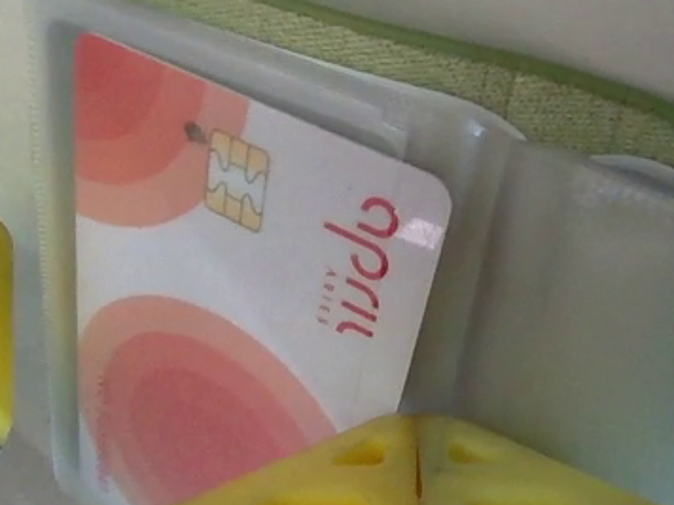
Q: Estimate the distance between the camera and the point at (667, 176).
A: Depth: 0.07m.
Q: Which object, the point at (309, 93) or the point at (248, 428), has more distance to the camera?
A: The point at (248, 428), by depth.
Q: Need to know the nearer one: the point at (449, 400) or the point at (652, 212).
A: The point at (652, 212), it seems.
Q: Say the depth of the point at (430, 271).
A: The depth is 0.09m.
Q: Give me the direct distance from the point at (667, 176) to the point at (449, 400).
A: Estimated: 0.04m.
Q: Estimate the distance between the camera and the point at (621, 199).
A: Looks like 0.08m.
